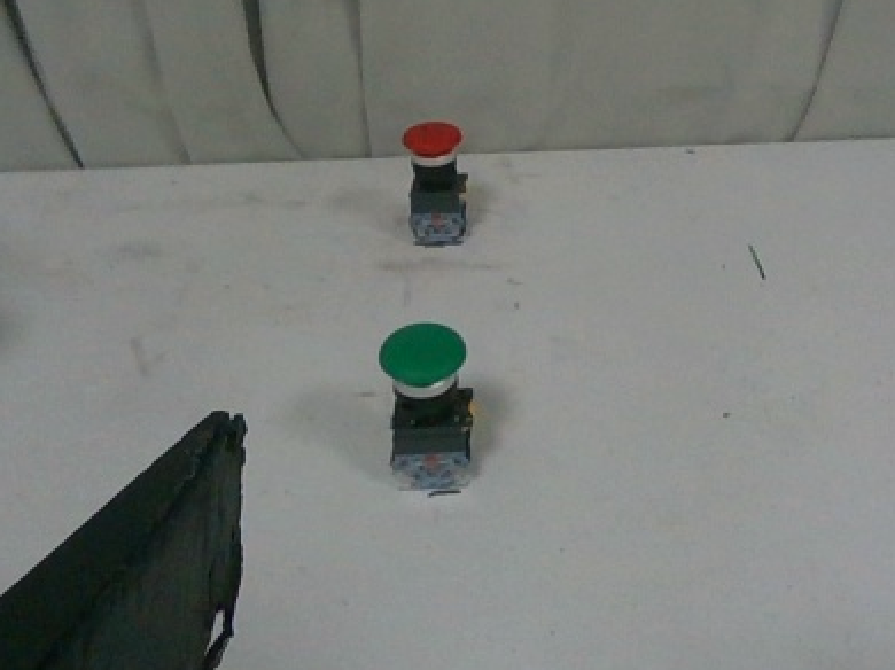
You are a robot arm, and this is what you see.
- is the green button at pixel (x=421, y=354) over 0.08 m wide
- nope
